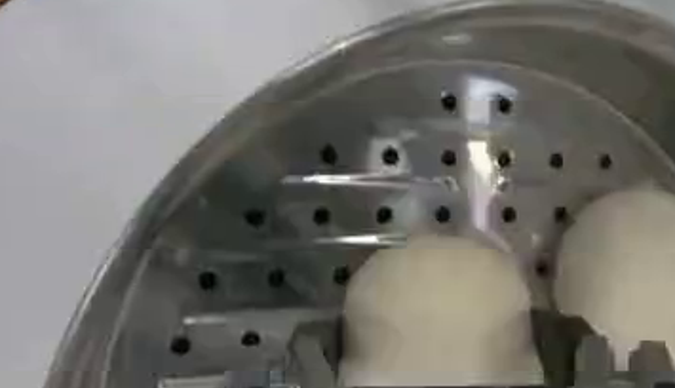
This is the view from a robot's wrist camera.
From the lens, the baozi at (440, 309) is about 8 in away.
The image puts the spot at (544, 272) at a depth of 10 in.
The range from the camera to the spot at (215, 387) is 9 in.
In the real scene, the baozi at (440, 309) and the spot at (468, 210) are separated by 3 in, point to point.
